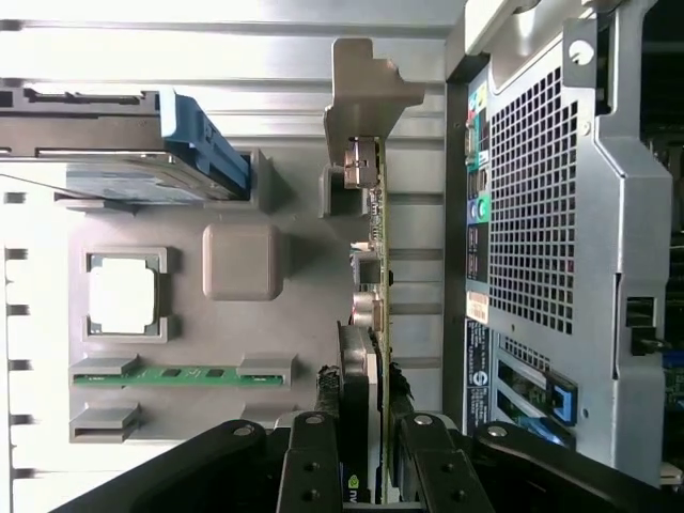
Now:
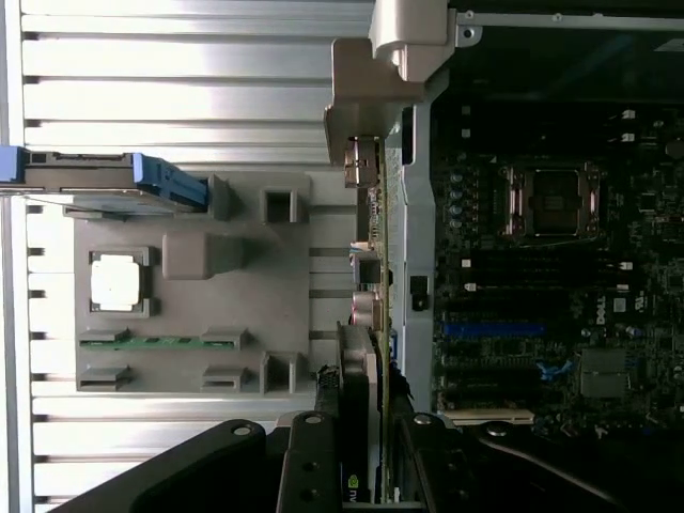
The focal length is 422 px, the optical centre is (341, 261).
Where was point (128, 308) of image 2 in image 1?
[140, 330]
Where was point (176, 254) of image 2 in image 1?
[226, 260]
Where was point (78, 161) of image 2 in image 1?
[66, 106]
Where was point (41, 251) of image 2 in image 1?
[22, 254]
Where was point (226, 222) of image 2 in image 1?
[268, 216]
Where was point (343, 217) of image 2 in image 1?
[422, 209]
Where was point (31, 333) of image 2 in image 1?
[10, 362]
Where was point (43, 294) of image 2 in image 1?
[26, 310]
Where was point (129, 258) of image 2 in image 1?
[141, 262]
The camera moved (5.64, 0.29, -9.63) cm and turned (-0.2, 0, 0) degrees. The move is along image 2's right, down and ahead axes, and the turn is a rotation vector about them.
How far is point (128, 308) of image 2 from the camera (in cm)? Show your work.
Same point in image 1: (140, 330)
Lens distortion: small
With the camera's turn undone = (140, 330) rotated by (0.2, 0, 0) degrees = (140, 328)
Parallax in y = 328 − 308 = 20 px
Pixels from centre = 328 − 261 = 67 px
Depth = (focal length × move down − pixels from centre × move ahead) ÷ parallax = (422 × 0.29 − 67 × (-9.63)) ÷ 20 = (122.38 − (-645.21)) ÷ 20 = 767.59 ÷ 20 = 38.4 cm
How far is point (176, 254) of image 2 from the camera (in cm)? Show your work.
Same point in image 1: (226, 260)
Lens distortion: small
With the camera's turn undone = (226, 260) rotated by (0.2, 0, 0) degrees = (226, 259)
Parallax in x = 226 − 176 = 50 px
Pixels from centre = 226 − 341 = -115 px
Depth = (focal length × move right − pixels from centre × move ahead) ÷ parallax = (422 × 5.64 − (-115) × (-9.63)) ÷ 50 = (2380.08 − 1107.45) ÷ 50 = 1272.63 ÷ 50 = 25.5 cm
